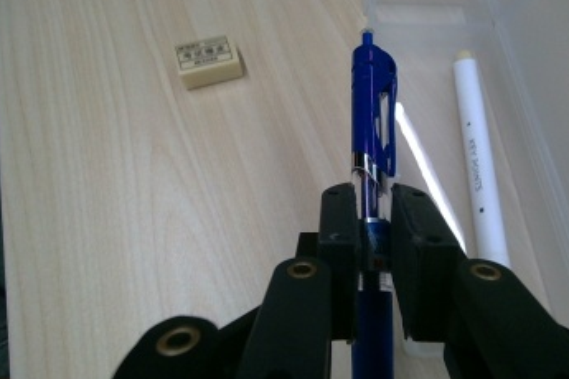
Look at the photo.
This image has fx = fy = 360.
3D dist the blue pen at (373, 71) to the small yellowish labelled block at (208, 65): 11.2 cm.
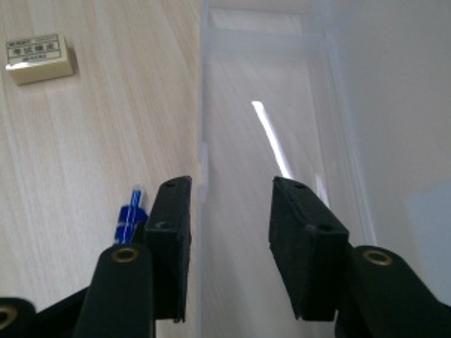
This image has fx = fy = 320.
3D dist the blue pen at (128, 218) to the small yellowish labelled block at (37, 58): 10.3 cm.
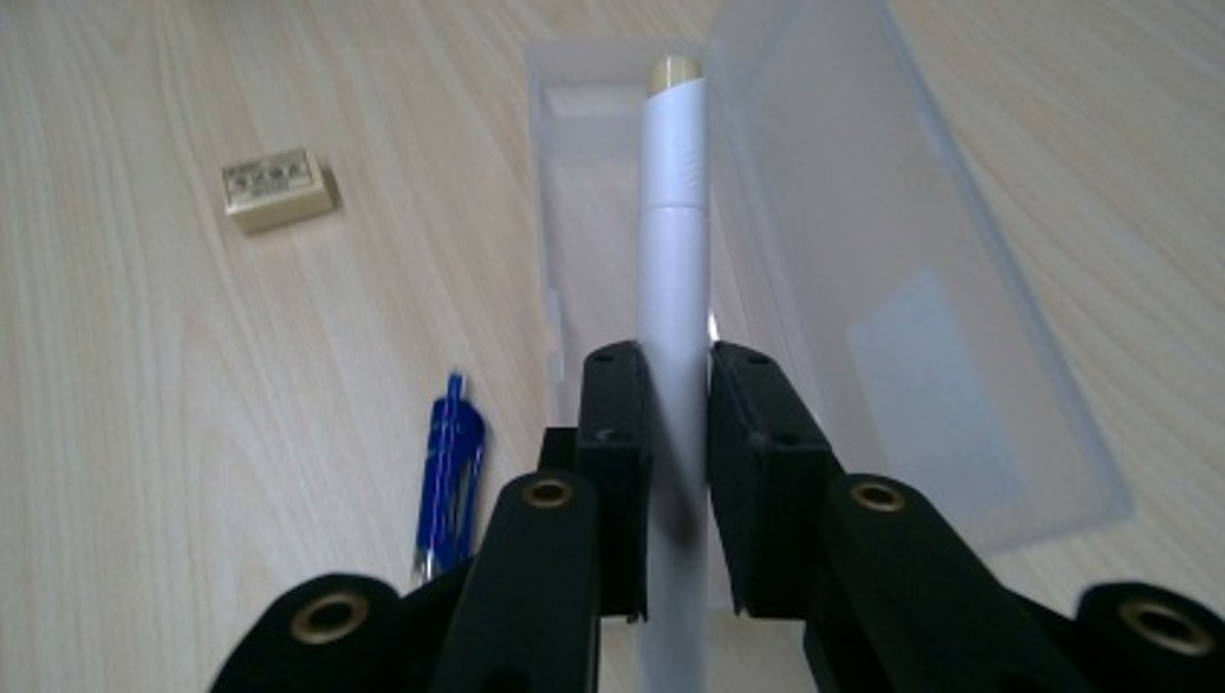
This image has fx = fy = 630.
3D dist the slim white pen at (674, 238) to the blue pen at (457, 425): 11.0 cm.
